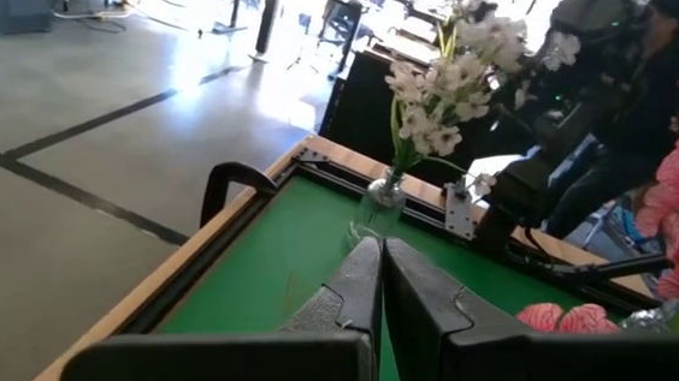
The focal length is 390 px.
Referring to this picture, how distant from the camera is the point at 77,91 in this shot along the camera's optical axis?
233.4 centimetres

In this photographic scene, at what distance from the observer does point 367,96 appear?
5.991 feet

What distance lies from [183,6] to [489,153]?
490.1 centimetres

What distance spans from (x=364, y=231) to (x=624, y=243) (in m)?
2.949

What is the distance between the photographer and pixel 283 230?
55.8cm

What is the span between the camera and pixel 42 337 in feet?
3.725

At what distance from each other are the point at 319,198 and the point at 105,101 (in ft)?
7.383

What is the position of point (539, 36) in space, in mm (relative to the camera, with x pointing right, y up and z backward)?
(215, 166, -412)

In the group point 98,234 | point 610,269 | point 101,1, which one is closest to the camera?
point 610,269

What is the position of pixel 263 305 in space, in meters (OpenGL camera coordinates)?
(-0.086, -0.130, -0.440)

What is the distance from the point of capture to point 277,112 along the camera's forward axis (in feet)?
9.863

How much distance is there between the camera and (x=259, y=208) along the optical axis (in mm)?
573

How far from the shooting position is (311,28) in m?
4.298

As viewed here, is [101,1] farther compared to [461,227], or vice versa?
[101,1]

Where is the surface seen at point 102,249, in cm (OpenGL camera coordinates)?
(-88.2, -22.0, -145.6)

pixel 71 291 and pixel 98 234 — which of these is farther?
pixel 98 234

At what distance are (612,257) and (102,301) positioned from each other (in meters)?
2.992

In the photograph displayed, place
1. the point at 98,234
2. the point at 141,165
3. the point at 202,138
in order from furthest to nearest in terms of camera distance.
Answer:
the point at 202,138 > the point at 141,165 > the point at 98,234

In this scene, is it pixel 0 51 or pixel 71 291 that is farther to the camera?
pixel 0 51

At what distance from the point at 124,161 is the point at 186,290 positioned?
69.58 inches

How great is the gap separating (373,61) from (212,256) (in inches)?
58.30

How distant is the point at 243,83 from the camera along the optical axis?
326.0 cm

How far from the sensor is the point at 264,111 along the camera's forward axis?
115.97 inches
